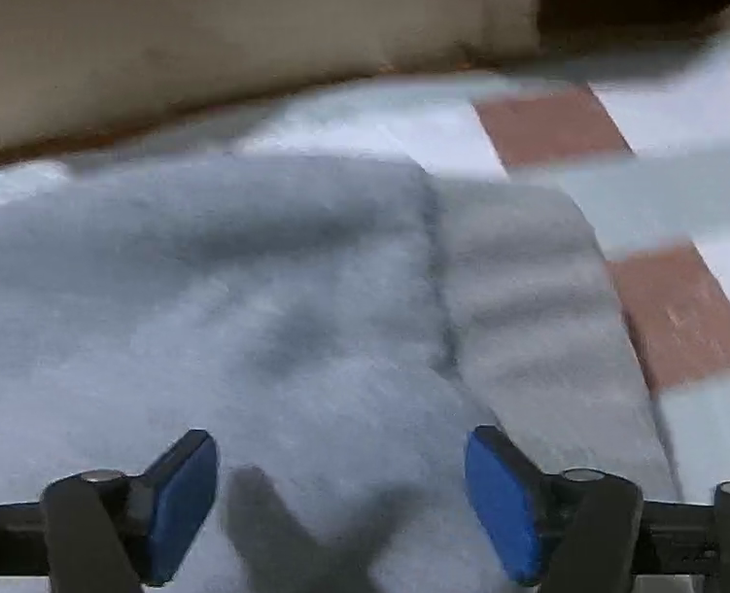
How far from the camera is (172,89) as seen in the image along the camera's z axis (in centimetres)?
39.2

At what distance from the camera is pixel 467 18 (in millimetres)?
388

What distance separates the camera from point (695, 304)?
284 millimetres

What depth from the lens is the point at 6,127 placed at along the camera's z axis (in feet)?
1.267

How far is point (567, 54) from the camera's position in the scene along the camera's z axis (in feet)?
1.370

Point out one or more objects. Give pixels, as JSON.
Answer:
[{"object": "ribbed hem", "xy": [542, 308]}]

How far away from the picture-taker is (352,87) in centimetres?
40.5

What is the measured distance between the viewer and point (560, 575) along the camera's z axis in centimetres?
7.1
